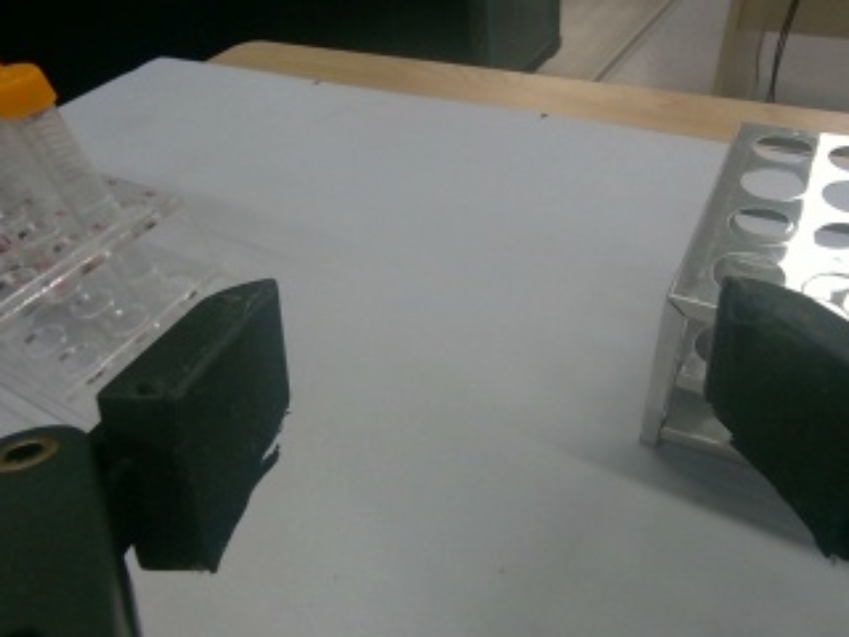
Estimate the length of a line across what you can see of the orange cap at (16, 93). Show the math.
Physical size: about 2.0 cm
Opposite edges: (3, 66), (28, 116)
Apparent size = sqrt((28 - 3)^2 + (116 - 66)^2) = 56 px
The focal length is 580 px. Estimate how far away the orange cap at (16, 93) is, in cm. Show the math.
Distance = focal length * physical size / apparent size = 580 * 2.0 / 56 = 20.7 cm
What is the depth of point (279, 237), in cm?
31.9
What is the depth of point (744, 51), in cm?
136.5
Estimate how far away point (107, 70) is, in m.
0.886
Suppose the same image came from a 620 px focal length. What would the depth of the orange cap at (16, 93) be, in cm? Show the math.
Distance = focal length * physical size / apparent size = 620 * 2.0 / 56 = 22.1 cm
